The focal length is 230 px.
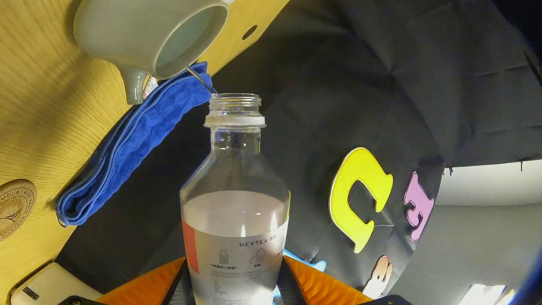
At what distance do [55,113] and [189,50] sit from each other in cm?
12.1

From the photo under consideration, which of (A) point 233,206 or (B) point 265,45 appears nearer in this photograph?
(A) point 233,206

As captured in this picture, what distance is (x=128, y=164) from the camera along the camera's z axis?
318 mm

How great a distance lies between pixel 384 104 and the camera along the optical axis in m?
0.60

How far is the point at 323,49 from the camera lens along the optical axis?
1.776ft

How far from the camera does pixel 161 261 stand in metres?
0.39

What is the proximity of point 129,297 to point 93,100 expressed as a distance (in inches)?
7.43

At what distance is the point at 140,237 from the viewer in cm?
38.7

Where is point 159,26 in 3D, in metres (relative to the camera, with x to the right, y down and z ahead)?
(-0.045, -0.064, 0.073)

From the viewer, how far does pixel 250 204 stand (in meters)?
0.09

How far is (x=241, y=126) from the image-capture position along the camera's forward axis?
9.5 centimetres

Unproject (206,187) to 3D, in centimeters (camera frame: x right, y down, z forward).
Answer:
(-2.8, 1.7, 9.2)

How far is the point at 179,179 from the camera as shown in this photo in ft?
1.51

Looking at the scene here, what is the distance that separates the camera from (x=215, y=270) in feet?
0.29

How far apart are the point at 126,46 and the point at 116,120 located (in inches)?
7.93

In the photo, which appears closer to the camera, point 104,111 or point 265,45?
point 104,111

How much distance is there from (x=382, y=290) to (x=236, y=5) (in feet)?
4.15

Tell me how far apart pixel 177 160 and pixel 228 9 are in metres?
0.43

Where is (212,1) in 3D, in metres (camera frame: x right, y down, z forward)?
(-0.024, -0.085, 0.081)

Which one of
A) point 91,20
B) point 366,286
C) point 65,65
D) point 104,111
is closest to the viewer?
point 91,20

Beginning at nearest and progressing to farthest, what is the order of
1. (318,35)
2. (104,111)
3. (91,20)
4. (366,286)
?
(91,20) < (104,111) < (318,35) < (366,286)

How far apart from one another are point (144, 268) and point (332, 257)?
562mm
